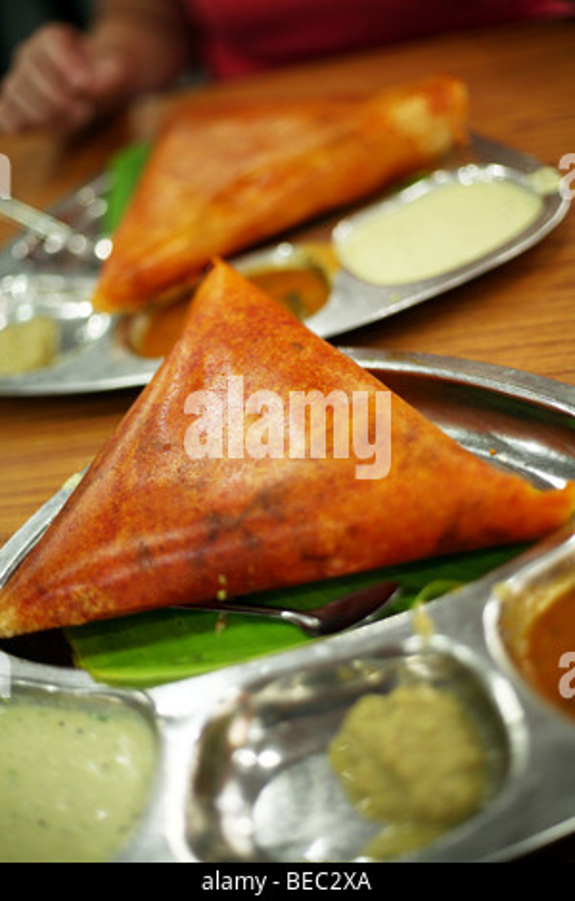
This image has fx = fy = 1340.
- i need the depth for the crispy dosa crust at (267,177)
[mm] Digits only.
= 823
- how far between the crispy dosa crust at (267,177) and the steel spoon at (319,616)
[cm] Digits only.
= 36.6
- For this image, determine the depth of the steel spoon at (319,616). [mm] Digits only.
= 544
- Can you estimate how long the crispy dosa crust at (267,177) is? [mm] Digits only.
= 251
